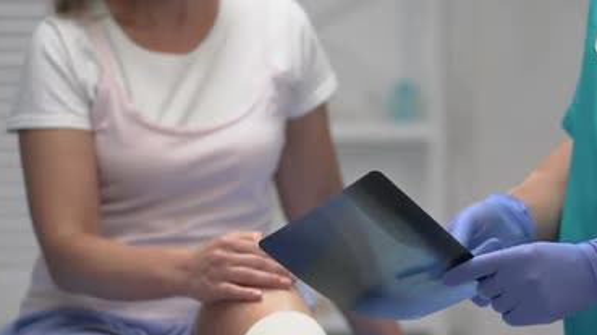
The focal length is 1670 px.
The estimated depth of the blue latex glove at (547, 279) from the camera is 1.7 meters.
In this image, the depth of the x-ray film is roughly 1.7 meters.
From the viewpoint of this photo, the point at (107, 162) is 2.1 meters away.
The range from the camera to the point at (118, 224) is 2.2 meters.
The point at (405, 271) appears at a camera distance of 1.7 meters.
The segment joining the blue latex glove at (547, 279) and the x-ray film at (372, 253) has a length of 0.2 meters.
